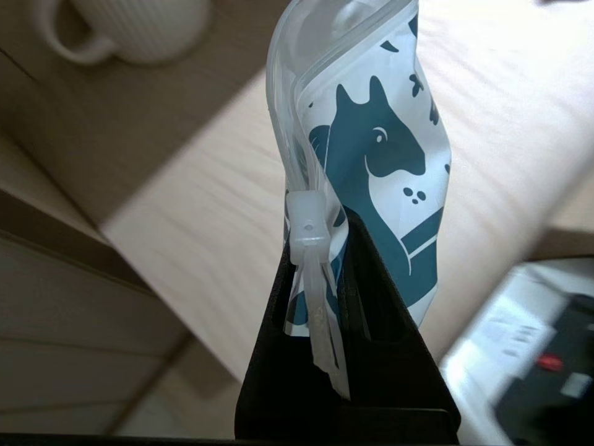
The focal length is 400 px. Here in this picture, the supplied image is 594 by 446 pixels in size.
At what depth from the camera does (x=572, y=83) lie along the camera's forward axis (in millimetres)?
243

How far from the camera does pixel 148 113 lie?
27.1 cm

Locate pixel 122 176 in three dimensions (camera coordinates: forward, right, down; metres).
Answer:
(0.256, -0.113, -0.030)

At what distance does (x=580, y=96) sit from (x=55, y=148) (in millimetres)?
336

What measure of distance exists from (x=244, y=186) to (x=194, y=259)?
5.3cm

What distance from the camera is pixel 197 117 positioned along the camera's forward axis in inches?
10.50

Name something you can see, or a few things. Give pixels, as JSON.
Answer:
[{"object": "printed bag", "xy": [370, 142]}, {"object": "white slider", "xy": [305, 225]}]

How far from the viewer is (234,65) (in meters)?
0.279

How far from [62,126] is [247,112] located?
13.0cm

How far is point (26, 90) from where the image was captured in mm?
283

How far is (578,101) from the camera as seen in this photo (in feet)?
0.786

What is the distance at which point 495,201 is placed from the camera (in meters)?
0.224

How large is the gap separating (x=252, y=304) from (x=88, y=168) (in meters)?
0.145

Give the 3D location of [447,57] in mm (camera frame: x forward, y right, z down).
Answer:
(259, 96, -106)

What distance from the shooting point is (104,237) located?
24.3 centimetres
